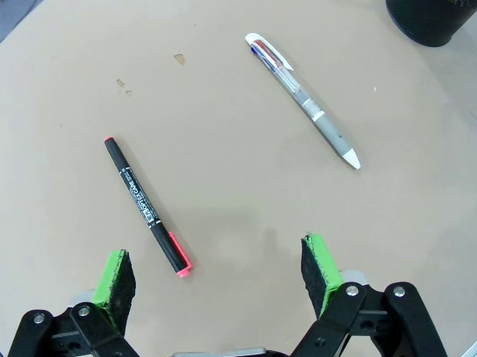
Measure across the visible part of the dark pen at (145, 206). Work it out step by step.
Actual size: about 13.1 cm
Endpoints: (104, 140), (187, 274)
Size in the image = sqrt((187 - 104)^2 + (274 - 140)^2) = 158 px
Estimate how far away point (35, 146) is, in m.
0.285
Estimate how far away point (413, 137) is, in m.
0.224
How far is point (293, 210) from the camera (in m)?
0.237
